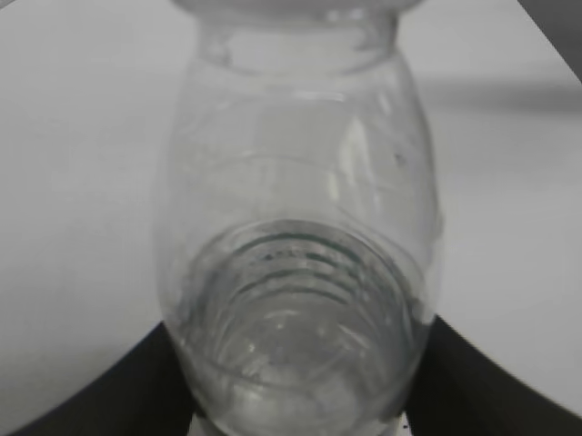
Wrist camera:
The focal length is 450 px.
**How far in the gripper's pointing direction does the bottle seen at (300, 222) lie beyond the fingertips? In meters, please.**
0.121 meters.

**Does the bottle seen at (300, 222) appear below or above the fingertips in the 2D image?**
Above.

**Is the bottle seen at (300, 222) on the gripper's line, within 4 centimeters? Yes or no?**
Yes.

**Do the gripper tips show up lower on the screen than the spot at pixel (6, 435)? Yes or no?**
No.

